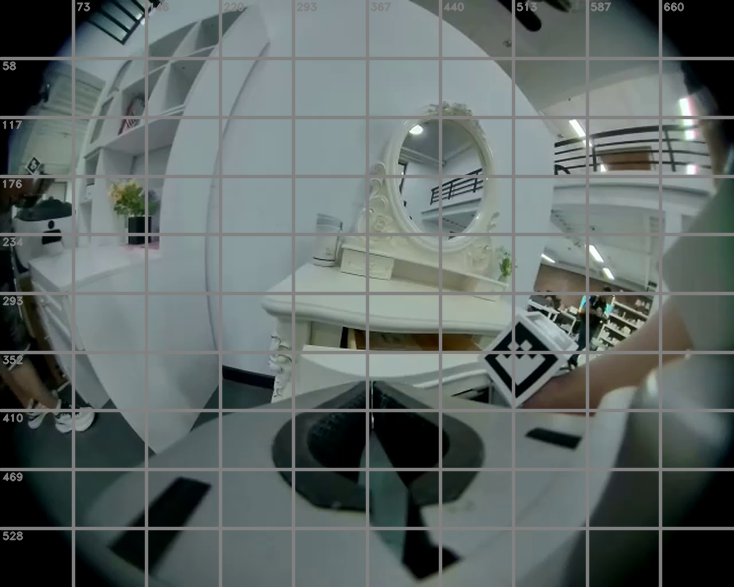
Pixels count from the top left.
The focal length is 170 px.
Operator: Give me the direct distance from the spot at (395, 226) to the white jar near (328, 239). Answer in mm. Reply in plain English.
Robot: The distance separating the spot at (395, 226) and the white jar near (328, 239) is roughly 263 millimetres.
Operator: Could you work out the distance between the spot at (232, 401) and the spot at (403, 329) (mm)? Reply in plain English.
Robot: The 3D distance between the spot at (232, 401) and the spot at (403, 329) comes to 1056 millimetres.
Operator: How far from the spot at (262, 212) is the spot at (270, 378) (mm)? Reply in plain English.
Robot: The distance separating the spot at (270, 378) and the spot at (262, 212) is roughly 863 millimetres.
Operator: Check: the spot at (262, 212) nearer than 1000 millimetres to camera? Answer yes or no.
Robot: yes
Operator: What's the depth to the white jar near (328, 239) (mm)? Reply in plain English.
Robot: In this image, the depth of the white jar near (328, 239) is roughly 575 millimetres.
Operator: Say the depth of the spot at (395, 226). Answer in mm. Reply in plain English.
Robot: From the lens, the spot at (395, 226) is about 644 millimetres away.
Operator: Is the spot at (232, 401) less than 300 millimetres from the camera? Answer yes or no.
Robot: no
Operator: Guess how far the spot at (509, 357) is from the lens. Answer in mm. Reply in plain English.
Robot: The camera depth at the spot at (509, 357) is 148 millimetres.
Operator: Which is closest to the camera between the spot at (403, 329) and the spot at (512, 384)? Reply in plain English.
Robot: From the camera's viewpoint, the closer of the spot at (403, 329) and the spot at (512, 384) is the spot at (512, 384).
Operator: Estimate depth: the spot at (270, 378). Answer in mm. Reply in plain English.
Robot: In this image, the depth of the spot at (270, 378) is roughly 843 millimetres.
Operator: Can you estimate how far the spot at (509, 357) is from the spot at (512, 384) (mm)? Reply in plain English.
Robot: The direct distance between the spot at (512, 384) and the spot at (509, 357) works out to 30 millimetres.
